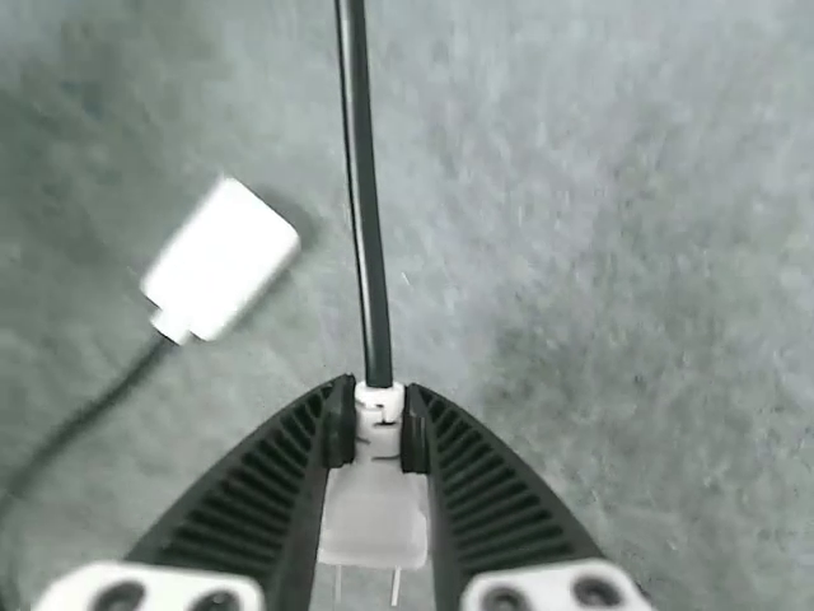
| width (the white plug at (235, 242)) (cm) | 3.3 |
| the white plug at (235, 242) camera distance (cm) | 19.4 |
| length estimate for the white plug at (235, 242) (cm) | 5.8 |
